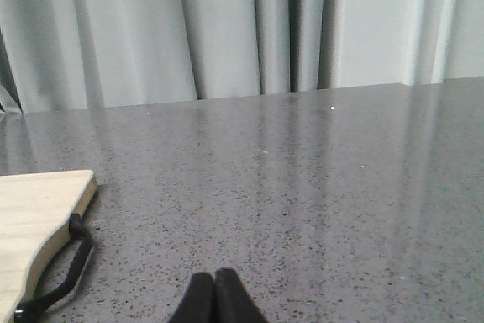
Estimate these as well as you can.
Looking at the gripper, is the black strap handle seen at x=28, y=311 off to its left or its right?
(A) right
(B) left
B

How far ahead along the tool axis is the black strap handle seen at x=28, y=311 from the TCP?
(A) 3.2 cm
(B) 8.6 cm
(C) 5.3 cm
B

